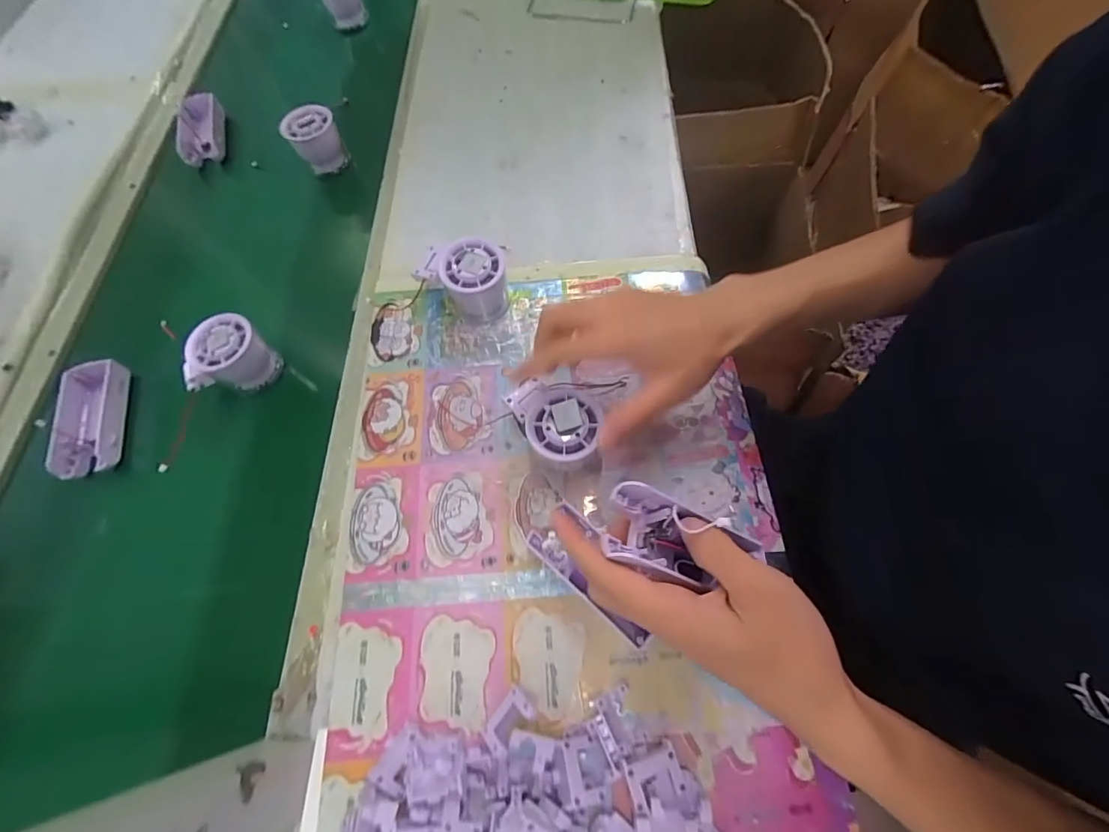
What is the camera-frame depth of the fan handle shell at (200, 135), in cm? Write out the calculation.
Edges: (201, 92), (201, 167)
True size across the view ≈ 9.7 cm
Size in the image = 167 − 92 = 75 px
Focal length ≈ 470 px
Depth = focal length × true size / size in the image = 470 × 9.7 / 75 = 60.8 cm
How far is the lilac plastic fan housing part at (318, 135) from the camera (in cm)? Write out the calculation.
Edges: (293, 109), (344, 167)
True size across the view ≈ 9.3 cm
Size in the image = √((344 − 293)² + (167 − 109)²) = 77 px
Depth = focal length × true size / size in the image = 470 × 9.3 / 77 = 56.8 cm
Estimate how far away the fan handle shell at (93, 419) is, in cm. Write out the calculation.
Edges: (100, 359), (80, 478)
True size across the view ≈ 11.2 cm
Size in the image = √((100 − 80)² + (478 − 359)²) = 121 px
Depth = focal length × true size / size in the image = 470 × 11.2 / 121 = 43.5 cm
